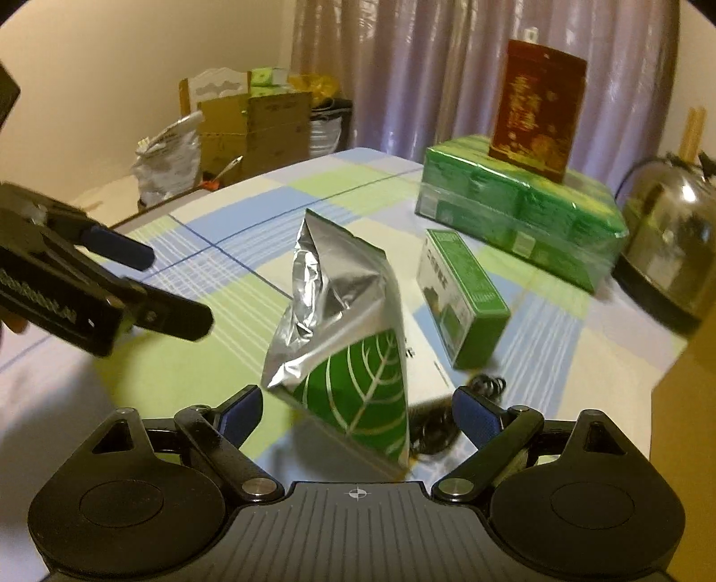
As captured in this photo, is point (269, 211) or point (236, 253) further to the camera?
point (269, 211)

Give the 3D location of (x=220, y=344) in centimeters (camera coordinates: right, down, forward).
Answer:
(-10.0, 2.6, 23.2)

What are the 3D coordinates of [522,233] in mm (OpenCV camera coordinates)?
(193, -89, 351)

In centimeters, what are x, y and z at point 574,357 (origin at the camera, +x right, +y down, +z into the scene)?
(19.4, 4.3, 25.1)

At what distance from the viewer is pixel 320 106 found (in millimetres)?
1249

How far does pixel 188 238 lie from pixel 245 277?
4.41 inches

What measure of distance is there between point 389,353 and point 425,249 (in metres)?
0.154

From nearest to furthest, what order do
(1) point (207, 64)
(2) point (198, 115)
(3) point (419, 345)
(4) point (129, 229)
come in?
(3) point (419, 345) < (4) point (129, 229) < (2) point (198, 115) < (1) point (207, 64)

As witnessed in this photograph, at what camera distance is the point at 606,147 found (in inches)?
35.07

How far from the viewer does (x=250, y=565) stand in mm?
37

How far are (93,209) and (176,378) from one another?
1.299 m

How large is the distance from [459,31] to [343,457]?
57.11 inches

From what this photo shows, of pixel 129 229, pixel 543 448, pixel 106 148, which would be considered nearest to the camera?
pixel 543 448

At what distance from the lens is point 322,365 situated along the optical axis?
5.56 inches

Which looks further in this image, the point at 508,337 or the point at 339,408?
the point at 508,337

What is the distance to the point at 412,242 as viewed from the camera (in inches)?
14.50

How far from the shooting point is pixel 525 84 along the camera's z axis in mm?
295

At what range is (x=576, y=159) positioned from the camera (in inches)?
39.34

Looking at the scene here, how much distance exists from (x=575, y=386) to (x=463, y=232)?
24.0 cm

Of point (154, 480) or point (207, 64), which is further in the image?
point (207, 64)

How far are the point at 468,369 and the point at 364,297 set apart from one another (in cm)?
12.3

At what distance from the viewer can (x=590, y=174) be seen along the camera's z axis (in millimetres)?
993

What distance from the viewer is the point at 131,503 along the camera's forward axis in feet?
0.140
